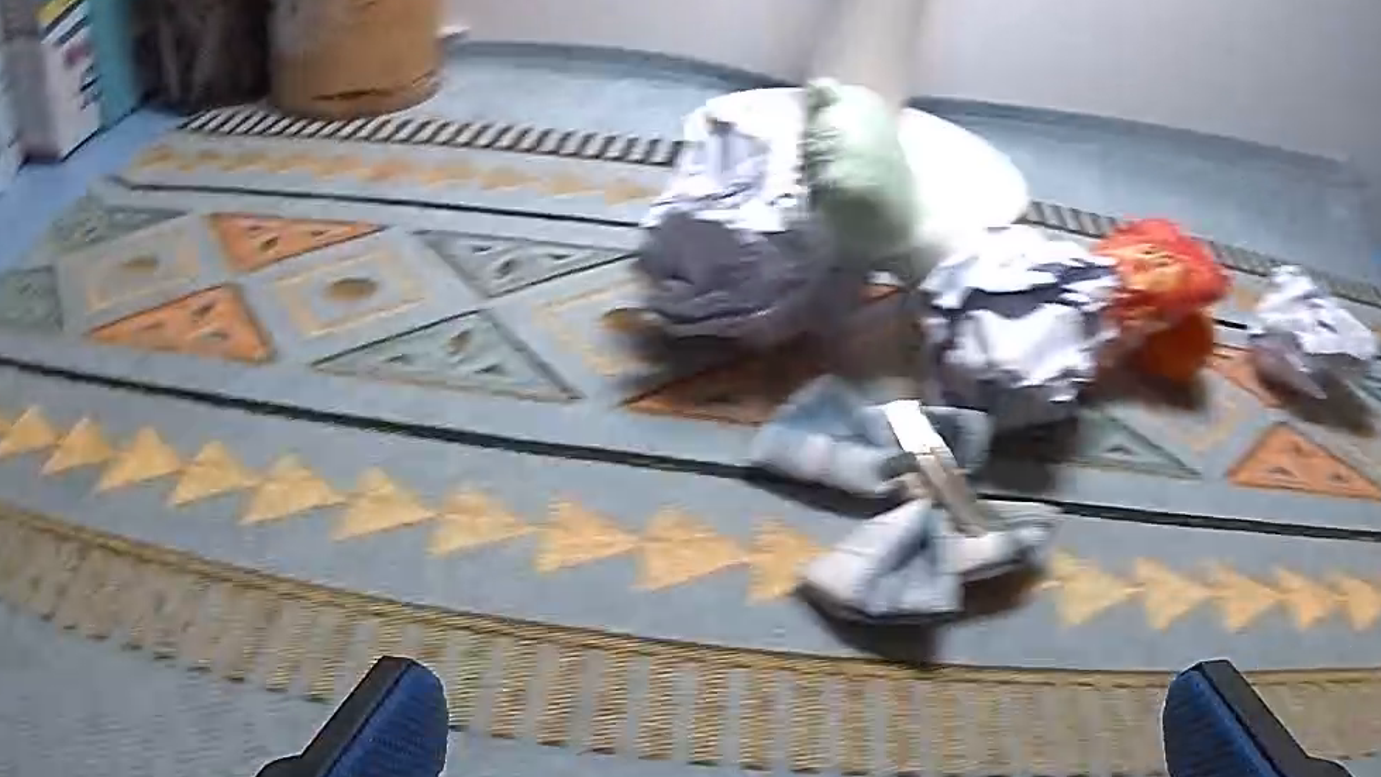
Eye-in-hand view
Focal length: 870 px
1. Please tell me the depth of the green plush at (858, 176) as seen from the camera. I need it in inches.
Approximately 8.8 in.
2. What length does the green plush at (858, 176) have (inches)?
Approximately 2.1 in.
